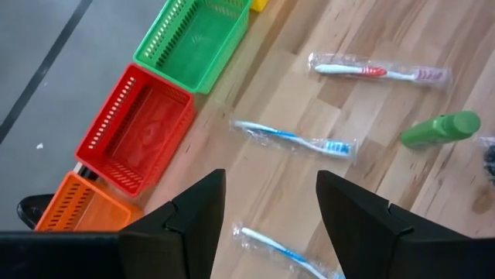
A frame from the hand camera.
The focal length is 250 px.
Sideways adjustment for the toothbrushes at x=295, y=140 (millimeters)? Roughly is fine. Answer: 52 mm right
Tell me how far into the scene the toothbrushes at x=295, y=140 sits, measured from the camera. (in millimeters) Roughly is fine. Answer: 342 mm
